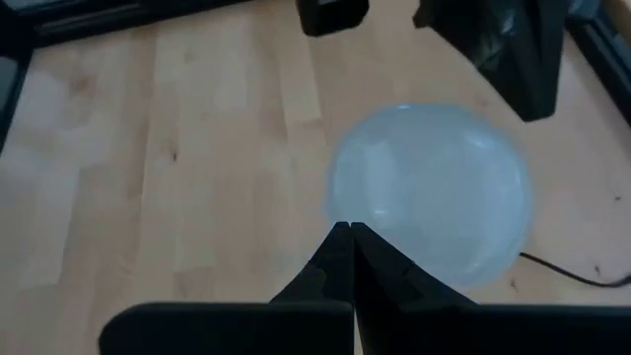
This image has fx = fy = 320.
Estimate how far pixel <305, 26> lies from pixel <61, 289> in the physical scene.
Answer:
Approximately 359 millimetres
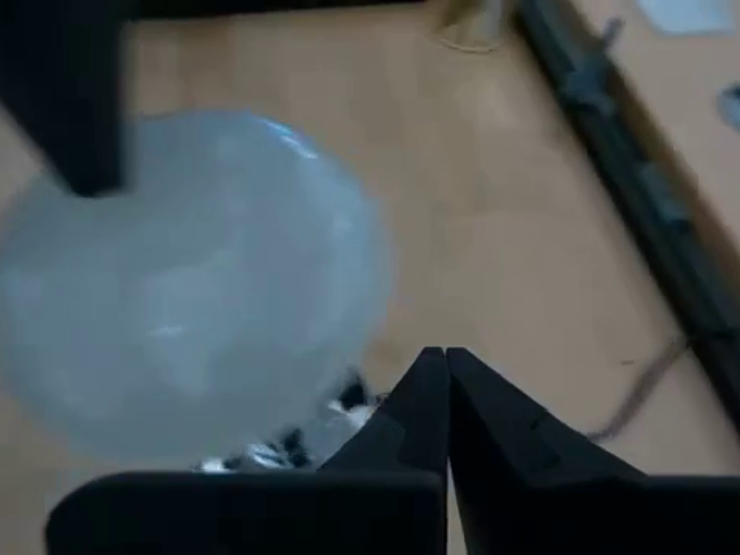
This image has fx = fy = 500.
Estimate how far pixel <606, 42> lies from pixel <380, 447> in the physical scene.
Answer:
Approximately 432 millimetres
